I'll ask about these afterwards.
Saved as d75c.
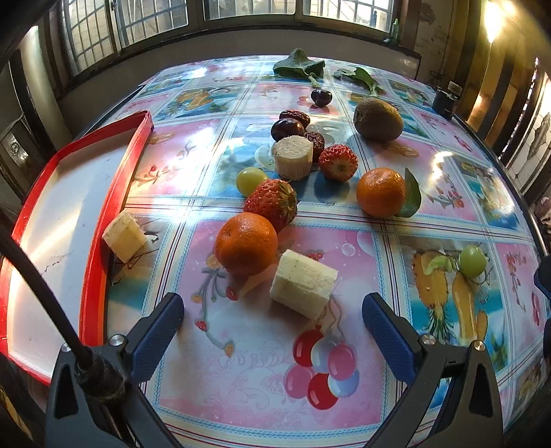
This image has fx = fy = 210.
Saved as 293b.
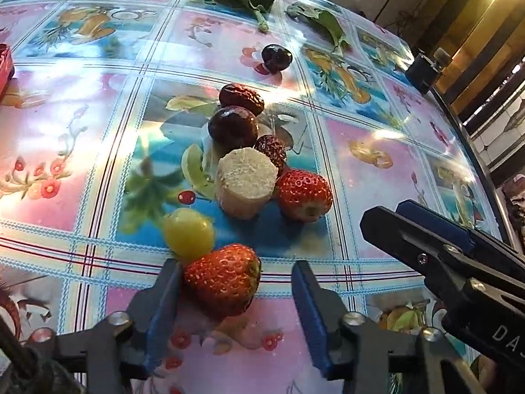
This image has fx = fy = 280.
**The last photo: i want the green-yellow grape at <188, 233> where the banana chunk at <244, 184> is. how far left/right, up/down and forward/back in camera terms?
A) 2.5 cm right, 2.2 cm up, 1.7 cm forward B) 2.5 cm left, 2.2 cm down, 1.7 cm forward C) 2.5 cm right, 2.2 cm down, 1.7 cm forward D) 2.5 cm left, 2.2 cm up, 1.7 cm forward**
A

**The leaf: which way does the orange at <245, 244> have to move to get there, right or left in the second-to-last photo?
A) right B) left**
A

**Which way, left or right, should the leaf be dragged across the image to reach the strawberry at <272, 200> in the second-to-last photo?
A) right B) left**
B

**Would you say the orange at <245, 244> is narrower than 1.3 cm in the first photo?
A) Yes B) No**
B

